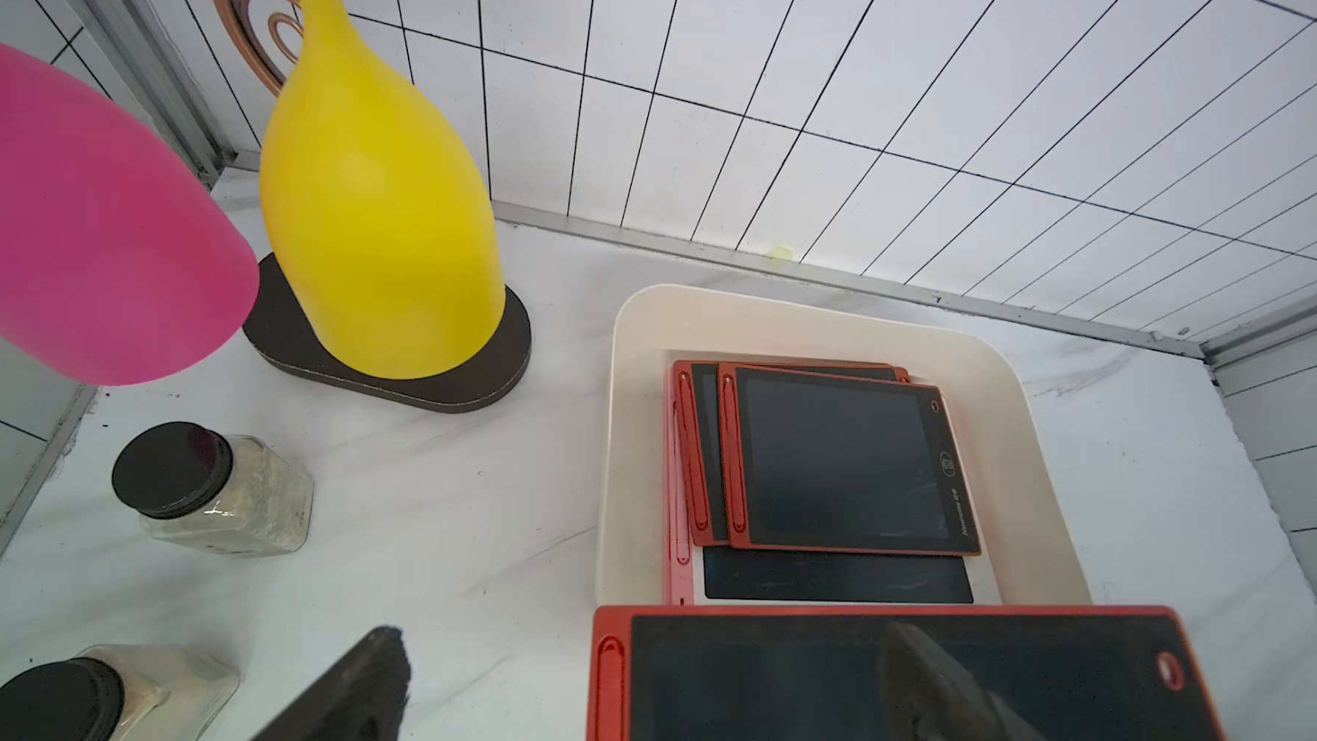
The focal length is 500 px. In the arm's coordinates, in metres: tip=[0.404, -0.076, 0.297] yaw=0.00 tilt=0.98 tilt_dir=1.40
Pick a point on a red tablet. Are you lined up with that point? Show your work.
Red tablet: at (723, 729)
Going straight down, the gripper lands at: (529, 651)
Offset right in the picture ~ 0.058 m
Offset up in the picture ~ -0.024 m
Picture right, in the arm's axes = (cos(yaw), sin(yaw)) = (cos(0.00), sin(0.00)) = (1.000, 0.000)
Picture up, in the arm's axes = (-sin(yaw), cos(yaw)) = (0.000, 1.000)
Move = offset right * picture right + offset up * picture up = 0.058 * (1.000, 0.000) + (-0.024) * (0.000, 1.000) = (0.058, -0.024) m
New position = tip + move = (0.404, -0.076) + (0.058, -0.024) = (0.462, -0.100) m
Distance to move = sqrt(0.058**2 + (-0.024)**2) = 0.063 m
Lined up (within 0.02 m)? 0.063 >= 0.02, so no
